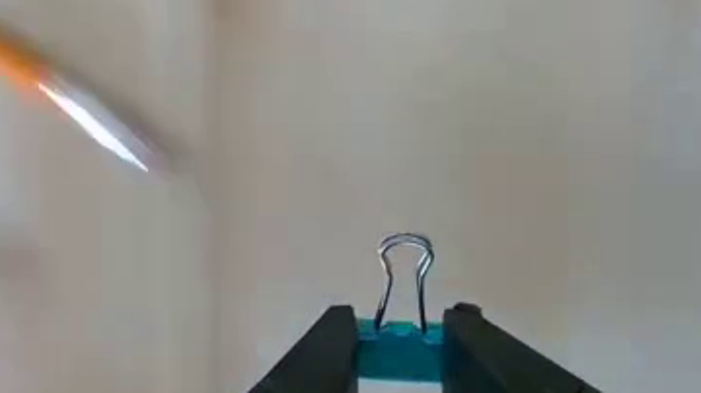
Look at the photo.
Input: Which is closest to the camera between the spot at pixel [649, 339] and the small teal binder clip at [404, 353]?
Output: The small teal binder clip at [404, 353] is closer.
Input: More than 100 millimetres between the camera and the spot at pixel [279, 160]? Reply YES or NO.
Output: YES
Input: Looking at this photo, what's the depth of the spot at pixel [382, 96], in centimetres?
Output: It's about 14.1 centimetres away.
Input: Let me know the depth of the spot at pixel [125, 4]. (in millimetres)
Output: Somewhere near 148 millimetres.
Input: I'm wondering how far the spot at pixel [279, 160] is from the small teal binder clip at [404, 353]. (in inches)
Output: About 2.6 inches, straight-line.
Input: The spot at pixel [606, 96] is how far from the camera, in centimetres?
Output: That's 13.3 centimetres.
